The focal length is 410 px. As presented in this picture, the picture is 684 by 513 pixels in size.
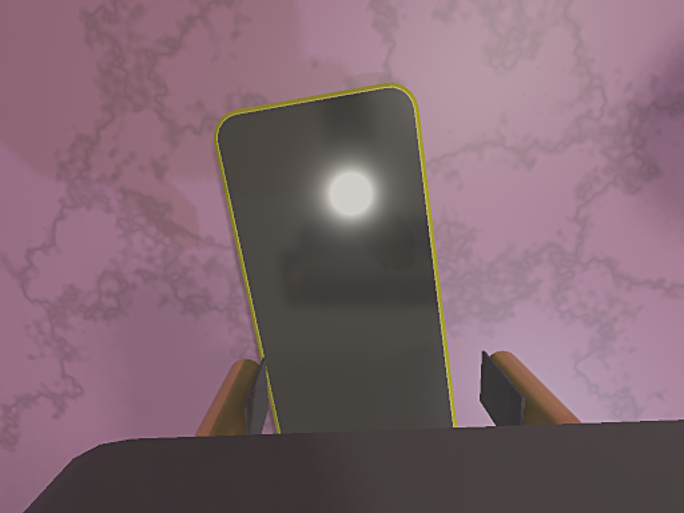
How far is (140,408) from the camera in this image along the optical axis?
0.18 metres

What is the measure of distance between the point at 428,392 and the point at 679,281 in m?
0.11

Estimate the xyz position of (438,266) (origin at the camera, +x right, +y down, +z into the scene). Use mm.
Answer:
(38, 4, 161)

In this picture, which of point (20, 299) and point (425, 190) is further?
point (20, 299)

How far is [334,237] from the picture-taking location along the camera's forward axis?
15.1 cm

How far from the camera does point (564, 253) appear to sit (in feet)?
0.52

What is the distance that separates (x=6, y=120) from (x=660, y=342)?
0.27 m

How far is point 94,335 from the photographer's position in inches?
6.71

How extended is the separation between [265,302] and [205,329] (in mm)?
32

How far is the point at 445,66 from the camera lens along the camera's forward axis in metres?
0.15

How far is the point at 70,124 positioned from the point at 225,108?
59 millimetres

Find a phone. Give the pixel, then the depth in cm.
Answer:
[339,259], 15.3 cm

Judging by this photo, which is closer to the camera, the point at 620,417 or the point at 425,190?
the point at 425,190

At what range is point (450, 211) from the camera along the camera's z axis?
6.16 inches

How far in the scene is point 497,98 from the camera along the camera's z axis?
0.15m

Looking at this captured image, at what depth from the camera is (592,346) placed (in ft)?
0.55

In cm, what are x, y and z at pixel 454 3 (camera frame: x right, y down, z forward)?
(3.9, -8.8, 14.2)

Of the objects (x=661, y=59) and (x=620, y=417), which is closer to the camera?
(x=661, y=59)
